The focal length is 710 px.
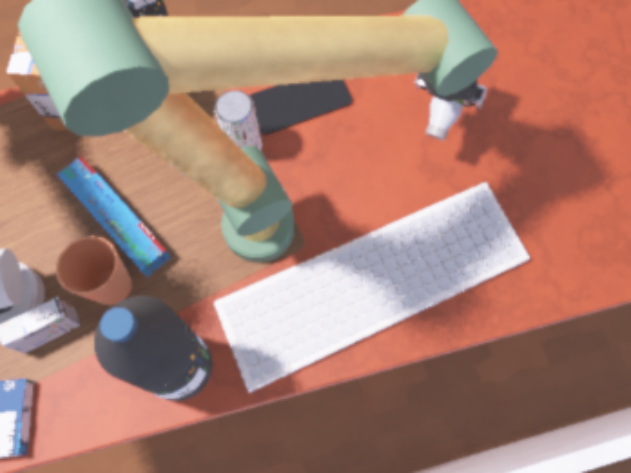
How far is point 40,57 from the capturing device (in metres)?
0.50

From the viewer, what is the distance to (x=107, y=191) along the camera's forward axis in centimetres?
103.1

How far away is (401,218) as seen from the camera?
1.05m

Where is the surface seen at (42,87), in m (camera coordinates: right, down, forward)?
(-0.368, -0.205, 0.971)

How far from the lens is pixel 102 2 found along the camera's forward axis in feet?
1.64

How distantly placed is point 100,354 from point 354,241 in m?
0.40

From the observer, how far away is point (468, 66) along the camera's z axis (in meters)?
0.72

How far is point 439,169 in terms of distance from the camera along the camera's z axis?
107.2 centimetres

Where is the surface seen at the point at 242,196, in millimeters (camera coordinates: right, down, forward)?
(-83, -49, 823)

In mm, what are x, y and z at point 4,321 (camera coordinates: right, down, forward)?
(-405, 106, 982)

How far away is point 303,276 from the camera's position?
1.01 m

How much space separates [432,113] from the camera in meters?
0.97

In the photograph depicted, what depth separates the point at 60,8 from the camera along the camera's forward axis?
19.34 inches
